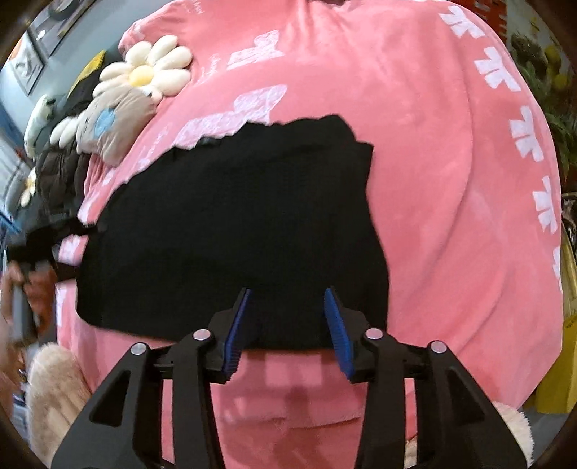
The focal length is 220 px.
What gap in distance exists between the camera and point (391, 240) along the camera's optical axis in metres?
0.181

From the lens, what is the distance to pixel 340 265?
17.1 centimetres

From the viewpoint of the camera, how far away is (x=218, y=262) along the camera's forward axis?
0.635 feet

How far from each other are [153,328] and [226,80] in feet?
2.020

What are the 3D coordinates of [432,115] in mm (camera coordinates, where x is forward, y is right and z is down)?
(270, 238, -195)

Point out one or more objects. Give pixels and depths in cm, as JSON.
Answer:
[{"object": "pink blanket", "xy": [450, 180], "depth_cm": 21.2}, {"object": "folded black garment", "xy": [230, 223], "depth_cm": 20.7}, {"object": "grey cushion", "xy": [115, 122], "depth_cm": 47.8}, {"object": "daisy-shaped cushion", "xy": [151, 68], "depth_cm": 66.8}]

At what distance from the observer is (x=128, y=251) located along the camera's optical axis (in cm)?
23.1

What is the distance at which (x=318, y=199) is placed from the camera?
0.196 metres

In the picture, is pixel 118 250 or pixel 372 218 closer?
pixel 372 218

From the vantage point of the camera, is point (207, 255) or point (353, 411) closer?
point (353, 411)

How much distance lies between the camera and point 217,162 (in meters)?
0.255

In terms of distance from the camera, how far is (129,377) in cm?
5.0

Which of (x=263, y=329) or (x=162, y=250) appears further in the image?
(x=162, y=250)

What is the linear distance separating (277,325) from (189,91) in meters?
0.809

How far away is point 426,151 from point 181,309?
13.38 inches

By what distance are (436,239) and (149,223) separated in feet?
1.058

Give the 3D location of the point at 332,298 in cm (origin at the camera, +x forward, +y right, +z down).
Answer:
(10.7, 2.2, 3.2)

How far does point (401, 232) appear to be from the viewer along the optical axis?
0.602ft
